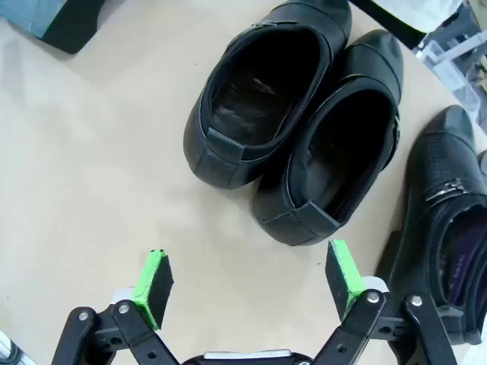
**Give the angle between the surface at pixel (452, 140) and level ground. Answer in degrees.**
34

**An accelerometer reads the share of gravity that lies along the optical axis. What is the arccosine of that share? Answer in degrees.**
10

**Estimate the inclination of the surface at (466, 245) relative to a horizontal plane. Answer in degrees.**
65

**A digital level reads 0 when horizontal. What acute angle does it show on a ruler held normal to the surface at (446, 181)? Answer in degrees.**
21

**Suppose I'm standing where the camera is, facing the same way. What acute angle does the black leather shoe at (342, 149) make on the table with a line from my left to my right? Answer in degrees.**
54

